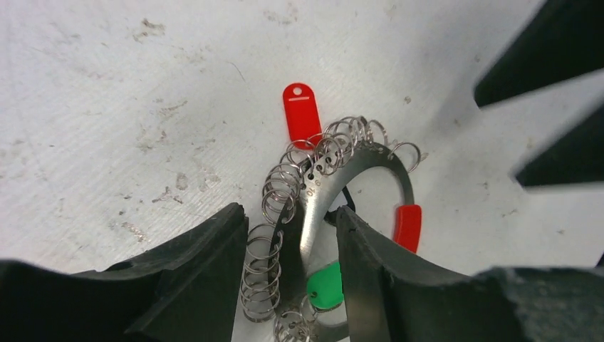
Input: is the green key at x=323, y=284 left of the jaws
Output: no
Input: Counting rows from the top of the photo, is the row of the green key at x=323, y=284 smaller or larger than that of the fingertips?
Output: larger
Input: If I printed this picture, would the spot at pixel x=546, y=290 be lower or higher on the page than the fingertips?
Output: lower
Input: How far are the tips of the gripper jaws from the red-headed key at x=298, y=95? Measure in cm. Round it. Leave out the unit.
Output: 10
